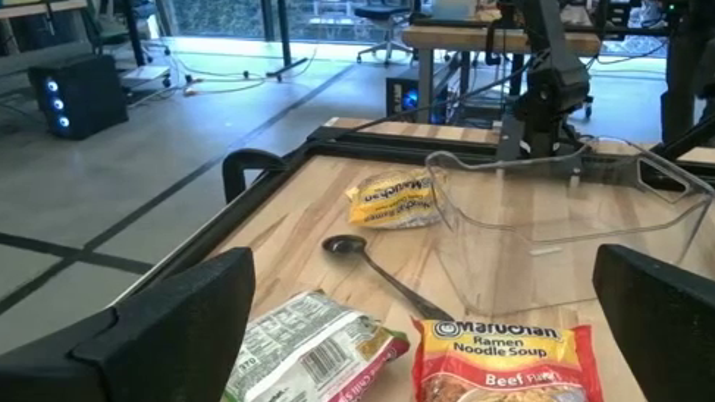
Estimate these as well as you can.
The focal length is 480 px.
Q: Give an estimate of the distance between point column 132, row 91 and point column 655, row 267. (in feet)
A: 15.5
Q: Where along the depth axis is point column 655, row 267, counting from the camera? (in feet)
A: 0.3
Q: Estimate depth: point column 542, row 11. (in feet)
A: 2.0
